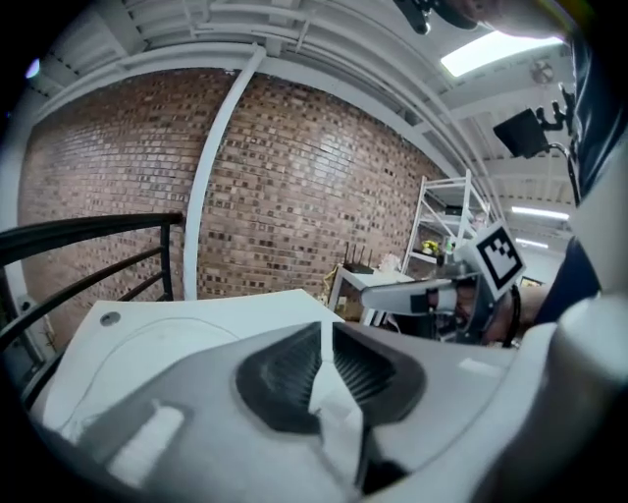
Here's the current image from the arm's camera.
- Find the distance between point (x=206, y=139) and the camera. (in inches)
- 31.5 in from the camera.
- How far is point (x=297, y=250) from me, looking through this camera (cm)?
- 121.6 cm, roughly.
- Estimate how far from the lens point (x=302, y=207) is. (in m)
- The camera is 1.154 m from point (x=302, y=207).
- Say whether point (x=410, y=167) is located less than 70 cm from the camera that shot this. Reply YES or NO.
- NO
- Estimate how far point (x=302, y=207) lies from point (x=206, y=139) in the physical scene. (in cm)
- roughly 94.4 cm
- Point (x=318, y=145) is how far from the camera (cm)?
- It's 107.5 cm away.
